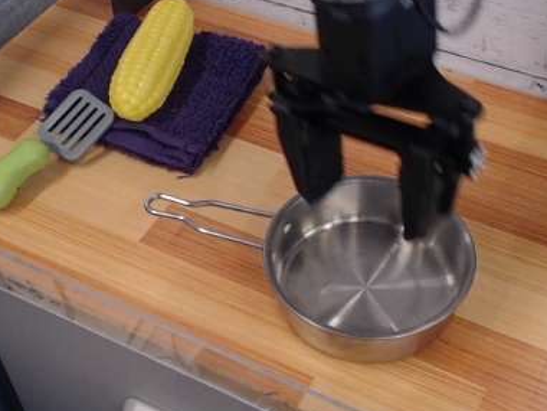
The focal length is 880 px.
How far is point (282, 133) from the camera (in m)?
0.379
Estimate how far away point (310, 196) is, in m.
0.396
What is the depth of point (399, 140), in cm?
35.0
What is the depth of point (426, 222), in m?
0.355
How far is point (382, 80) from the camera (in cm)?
33.4
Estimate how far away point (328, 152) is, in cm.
39.7
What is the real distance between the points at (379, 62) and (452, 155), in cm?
4.6
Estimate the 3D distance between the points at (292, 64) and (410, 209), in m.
0.078
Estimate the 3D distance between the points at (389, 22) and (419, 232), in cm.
8.9
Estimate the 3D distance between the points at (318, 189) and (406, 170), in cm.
6.6
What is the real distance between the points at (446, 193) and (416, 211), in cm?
2.3
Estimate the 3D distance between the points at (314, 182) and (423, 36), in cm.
8.5
